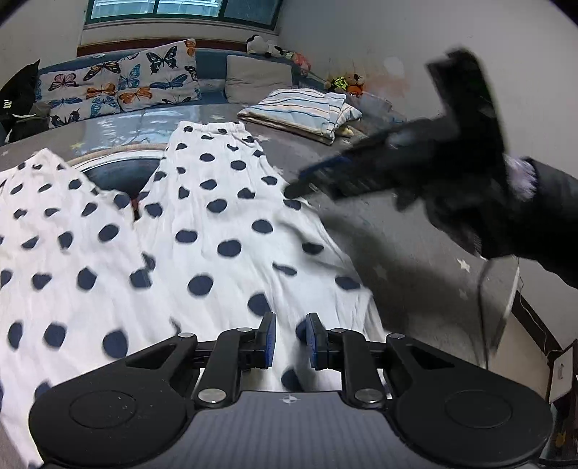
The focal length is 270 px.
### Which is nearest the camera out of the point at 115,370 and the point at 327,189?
the point at 115,370

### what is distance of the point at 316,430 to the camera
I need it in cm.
about 5.0 cm

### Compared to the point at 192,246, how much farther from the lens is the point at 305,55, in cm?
about 192.6 cm

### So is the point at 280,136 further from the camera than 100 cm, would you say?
nope

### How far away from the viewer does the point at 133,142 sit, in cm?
about 34.7 cm

